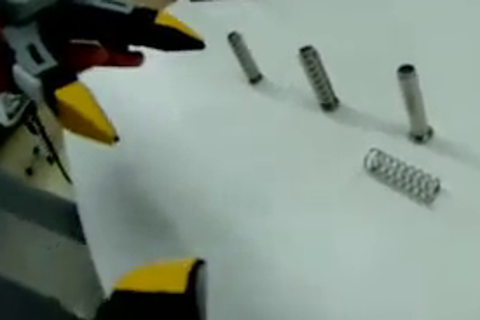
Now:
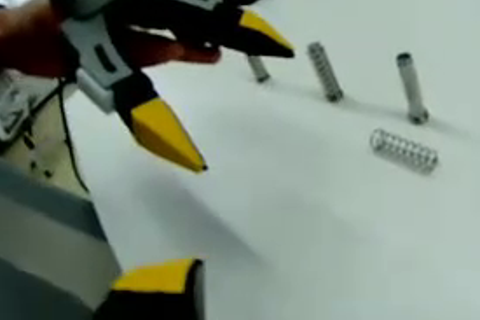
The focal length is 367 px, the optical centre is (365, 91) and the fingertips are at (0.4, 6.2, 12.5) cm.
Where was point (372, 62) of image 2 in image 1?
[373, 67]
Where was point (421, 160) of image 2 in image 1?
[421, 187]
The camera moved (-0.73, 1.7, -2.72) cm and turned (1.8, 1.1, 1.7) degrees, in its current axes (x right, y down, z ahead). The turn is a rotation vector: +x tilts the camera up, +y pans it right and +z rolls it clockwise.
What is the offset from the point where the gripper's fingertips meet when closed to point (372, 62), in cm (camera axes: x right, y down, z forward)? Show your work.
Match in image 1: (373, 67)
Lens distortion: small
Corrected for the turn = (373, 67) rotated by (-1.8, -1.1, -1.7) degrees = (365, 78)
Disparity in y = 78 - 62 = 16 px
Pixels from centre = 78 - 91 = -13 px
Depth = (focal length × move down - pixels from centre × move ahead) / disparity = (367 × 1.7 - (-13) × (-2.72)) / 16 = (623.9 - 35.36) / 16 = 588.54 / 16 = 36.8 cm
Right of the camera = (x - centre x) × depth / focal length = (372 - 365) × 36.8 / 367 = 0.7 cm
Down from the camera = (y - centre y) × depth / focal length = (62 - 91) × 36.8 / 367 = -2.9 cm
Offset = (right, down, depth) - fingertips = (0.7, -2.9, 36.8) - (0.4, 6.2, 12.5) = (0.3, -9.1, 24.3) cm
Between the fingers? no
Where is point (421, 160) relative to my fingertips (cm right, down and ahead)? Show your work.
Match in image 1: (421, 187)
Lens distortion: small
Corrected for the turn = (421, 187) rotated by (-1.8, -1.1, -1.7) degrees = (417, 198)
Disparity in y = 198 - 160 = 38 px
Pixels from centre = 198 - 91 = 107 px
Depth = (focal length × move down - pixels from centre × move ahead) / disparity = (367 × 1.7 - 107 × (-2.72)) / 38 = (623.9 - (-291.04)) / 38 = 914.94 / 38 = 24.1 cm
Right of the camera = (x - centre x) × depth / focal length = (421 - 365) × 24.1 / 367 = 3.7 cm
Down from the camera = (y - centre y) × depth / focal length = (160 - 91) × 24.1 / 367 = 4.5 cm
Offset = (right, down, depth) - fingertips = (3.7, 4.5, 24.1) - (0.4, 6.2, 12.5) = (3.3, -1.7, 11.6) cm
Between the fingers? no
